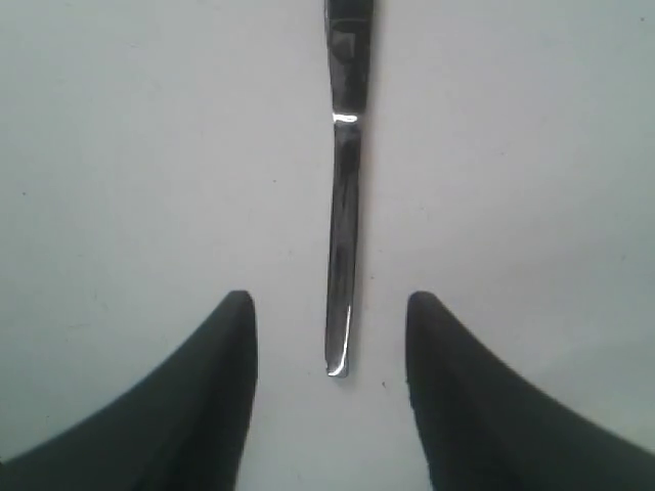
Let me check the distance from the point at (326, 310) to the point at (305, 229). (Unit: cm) ~3.5 centimeters
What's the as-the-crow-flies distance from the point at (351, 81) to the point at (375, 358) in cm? 11.2 centimeters or so.
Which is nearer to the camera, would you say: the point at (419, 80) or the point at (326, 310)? The point at (419, 80) is closest.
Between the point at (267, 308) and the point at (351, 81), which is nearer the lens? Closer: the point at (351, 81)
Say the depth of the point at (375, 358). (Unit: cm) Depth: 21.0 centimeters.
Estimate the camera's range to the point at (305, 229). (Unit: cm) Its depth is about 19.6 centimeters.
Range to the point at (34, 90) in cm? That's 19.0 centimeters.
